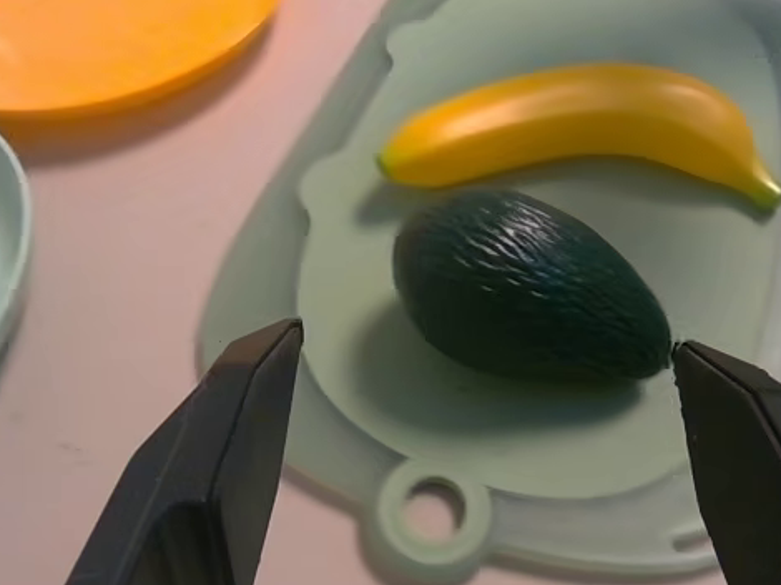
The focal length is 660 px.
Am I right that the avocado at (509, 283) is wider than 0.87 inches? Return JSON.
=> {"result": true}
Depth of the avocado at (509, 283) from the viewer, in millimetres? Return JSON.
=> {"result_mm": 186}
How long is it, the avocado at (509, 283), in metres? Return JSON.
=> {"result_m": 0.082}
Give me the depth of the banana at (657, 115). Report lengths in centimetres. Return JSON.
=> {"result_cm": 25.9}
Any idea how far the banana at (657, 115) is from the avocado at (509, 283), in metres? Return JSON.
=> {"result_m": 0.122}
